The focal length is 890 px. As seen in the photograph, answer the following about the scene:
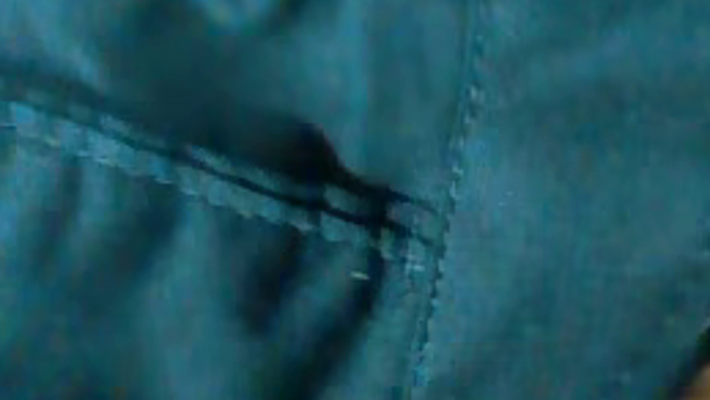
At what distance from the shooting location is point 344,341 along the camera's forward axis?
0.396 ft

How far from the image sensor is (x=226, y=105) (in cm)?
13.6

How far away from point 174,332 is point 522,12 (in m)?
0.069

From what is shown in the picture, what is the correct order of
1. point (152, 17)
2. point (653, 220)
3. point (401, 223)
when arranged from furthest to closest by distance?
point (152, 17)
point (401, 223)
point (653, 220)

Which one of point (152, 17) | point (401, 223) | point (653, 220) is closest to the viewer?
point (653, 220)

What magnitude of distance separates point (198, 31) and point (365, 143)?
0.117 ft

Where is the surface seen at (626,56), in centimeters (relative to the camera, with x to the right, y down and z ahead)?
(3.2, -1.7, 10.2)

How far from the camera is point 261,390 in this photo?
4.95 inches

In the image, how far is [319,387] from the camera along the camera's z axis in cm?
12.1

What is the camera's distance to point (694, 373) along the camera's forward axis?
9.6 cm

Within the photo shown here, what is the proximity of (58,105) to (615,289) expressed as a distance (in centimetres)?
9.9

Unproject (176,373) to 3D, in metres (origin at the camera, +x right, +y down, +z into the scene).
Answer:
(-0.025, 0.025, 0.133)

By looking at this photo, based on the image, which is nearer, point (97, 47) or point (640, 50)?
point (640, 50)

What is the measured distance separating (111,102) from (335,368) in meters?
0.059

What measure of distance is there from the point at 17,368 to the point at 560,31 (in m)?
0.100

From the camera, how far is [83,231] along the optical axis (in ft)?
0.481

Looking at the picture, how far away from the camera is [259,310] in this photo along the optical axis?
12.8 centimetres

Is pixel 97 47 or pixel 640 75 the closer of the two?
pixel 640 75

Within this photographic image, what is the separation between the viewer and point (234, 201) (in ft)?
0.435

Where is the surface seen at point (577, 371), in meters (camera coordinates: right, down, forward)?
(0.025, 0.019, 0.098)

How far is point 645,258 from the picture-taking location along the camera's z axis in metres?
0.097

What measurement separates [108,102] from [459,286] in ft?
0.233
